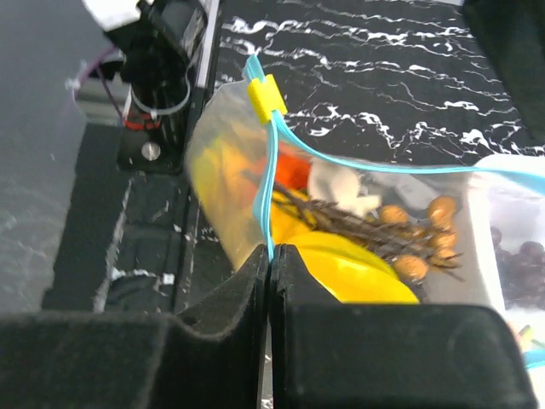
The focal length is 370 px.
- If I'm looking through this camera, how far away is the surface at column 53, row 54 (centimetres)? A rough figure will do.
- Close to 47 cm.
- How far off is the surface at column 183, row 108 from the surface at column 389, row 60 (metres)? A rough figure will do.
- Just about 0.30 m.
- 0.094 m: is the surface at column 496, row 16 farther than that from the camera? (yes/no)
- Yes
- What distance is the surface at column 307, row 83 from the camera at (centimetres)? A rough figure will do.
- It's roughly 49 cm from the lens.
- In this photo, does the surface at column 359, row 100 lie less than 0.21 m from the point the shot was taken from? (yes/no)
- No
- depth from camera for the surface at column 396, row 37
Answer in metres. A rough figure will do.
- Approximately 0.54 m.
